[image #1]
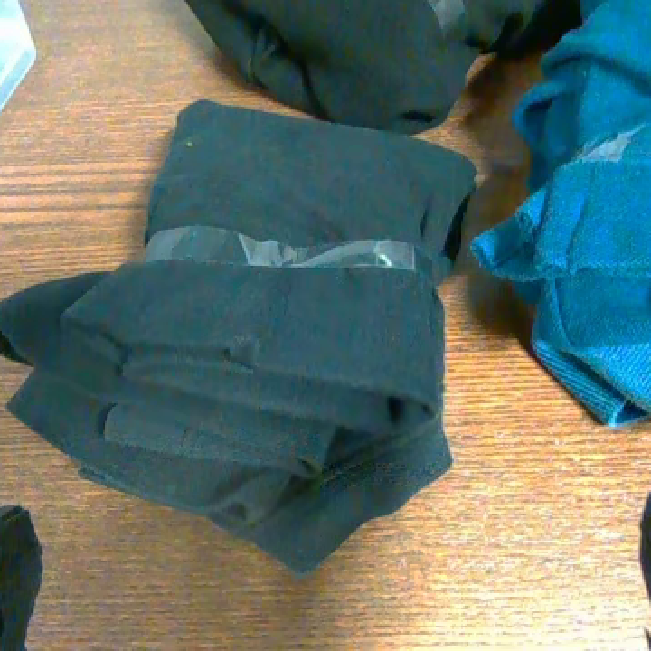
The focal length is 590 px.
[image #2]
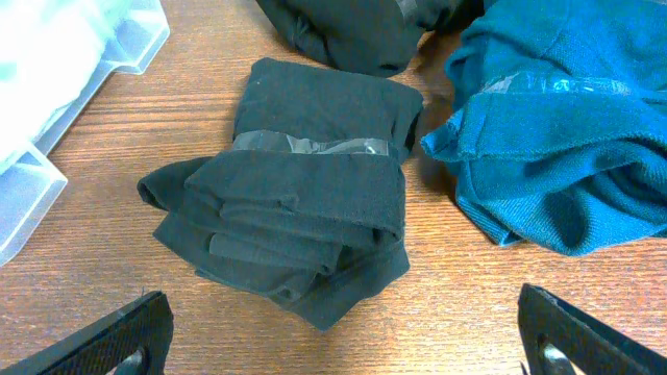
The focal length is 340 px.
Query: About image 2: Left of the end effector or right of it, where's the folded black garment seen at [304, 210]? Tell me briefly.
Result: Left, judging by the image.
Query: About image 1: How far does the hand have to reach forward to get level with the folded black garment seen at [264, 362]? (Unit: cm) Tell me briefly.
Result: Looks like 6.8 centimetres.
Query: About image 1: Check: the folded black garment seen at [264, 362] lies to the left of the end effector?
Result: yes
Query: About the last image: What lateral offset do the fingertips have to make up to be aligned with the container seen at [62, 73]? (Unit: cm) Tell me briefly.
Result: It's 17.8 centimetres left.
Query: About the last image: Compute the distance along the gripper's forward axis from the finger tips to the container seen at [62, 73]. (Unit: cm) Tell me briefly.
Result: Roughly 16.0 centimetres.
